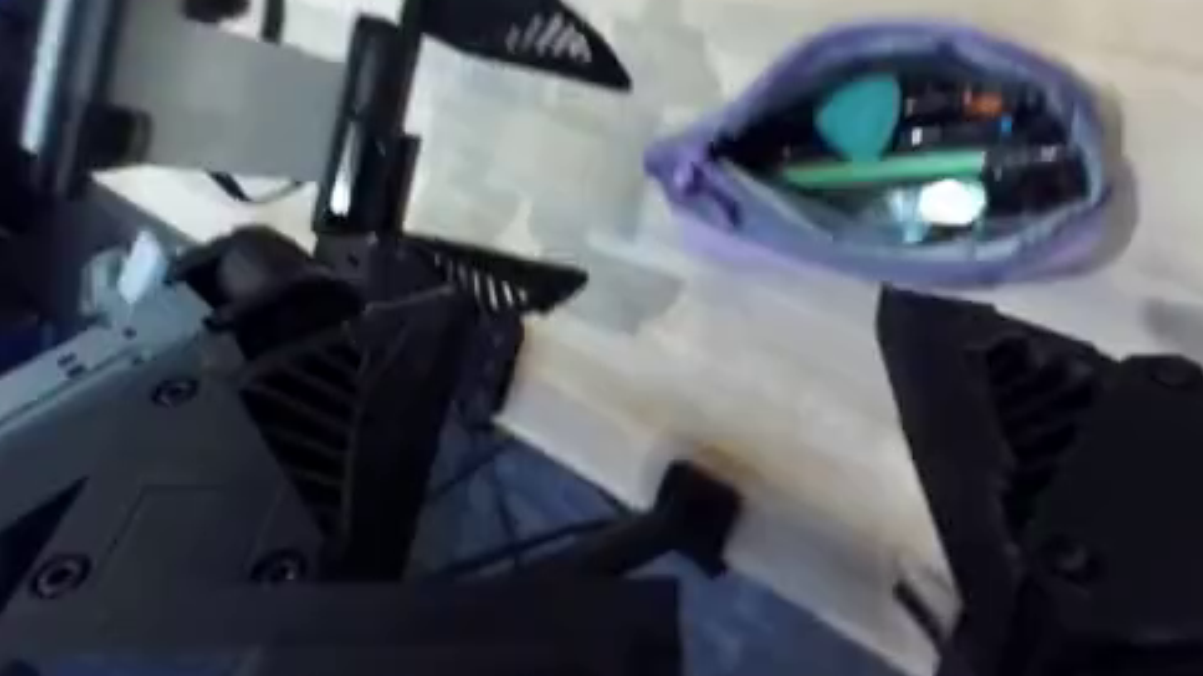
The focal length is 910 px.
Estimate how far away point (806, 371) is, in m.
0.477
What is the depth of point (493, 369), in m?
0.577
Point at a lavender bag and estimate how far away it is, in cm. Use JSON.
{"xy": [729, 202], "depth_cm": 43.9}
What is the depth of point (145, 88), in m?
0.319
